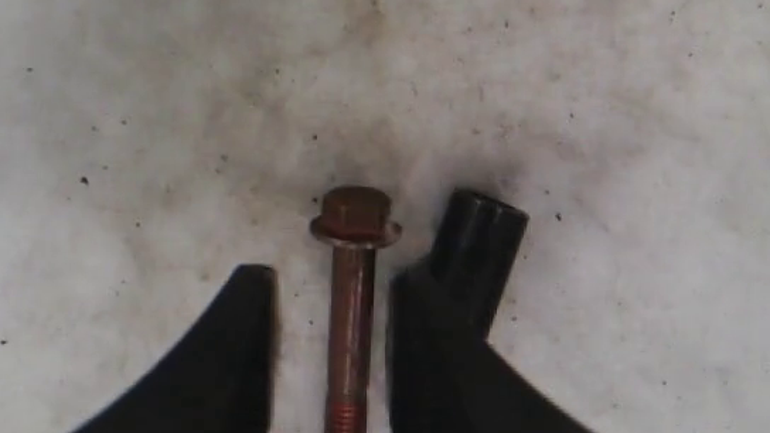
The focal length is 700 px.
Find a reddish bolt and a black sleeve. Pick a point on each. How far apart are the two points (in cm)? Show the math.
Reddish bolt: pixel (351, 345), depth ≈ 15.9 cm
Black sleeve: pixel (481, 241), depth ≈ 15.5 cm
Offset in the image plane ≈ 3.8 cm
Depth offset = 15.9 − 15.5 = 0.4 cm
Total distance = √(offset in the image plane² + depth offset²) = √(3.8² + 0.4²) = 3.8 cm
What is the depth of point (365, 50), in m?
0.162
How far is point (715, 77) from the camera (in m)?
0.173
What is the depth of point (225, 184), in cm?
16.1
